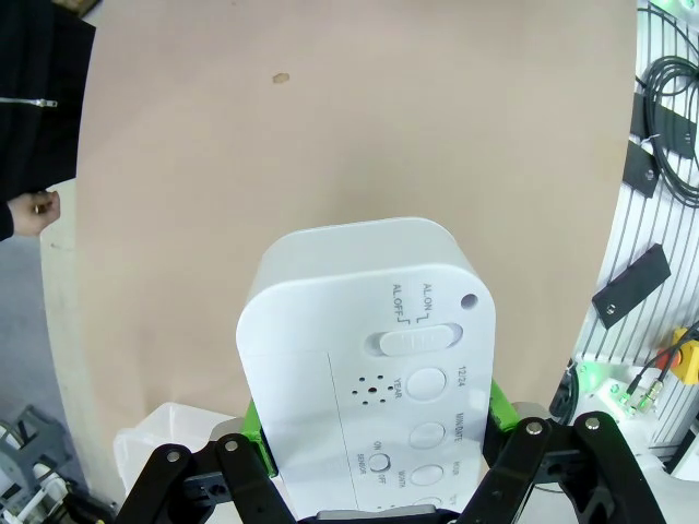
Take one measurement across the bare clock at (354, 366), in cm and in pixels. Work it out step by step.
Actual size ≈ 6.8 cm
Edge pixels: (245, 371), (493, 361)
Apparent size = sqrt((493 - 245)^2 + (371 - 361)^2) = 248 px
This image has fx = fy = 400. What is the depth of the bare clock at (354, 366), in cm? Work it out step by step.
Depth = focal length * actual size / apparent size = 400 * 6.8 / 248 = 11.0 cm
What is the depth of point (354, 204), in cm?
36.7
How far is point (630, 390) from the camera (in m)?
0.497
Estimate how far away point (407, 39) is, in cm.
32.0
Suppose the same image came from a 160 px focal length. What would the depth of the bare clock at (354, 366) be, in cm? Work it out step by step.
Depth = focal length * actual size / apparent size = 160 * 6.8 / 248 = 4.4 cm
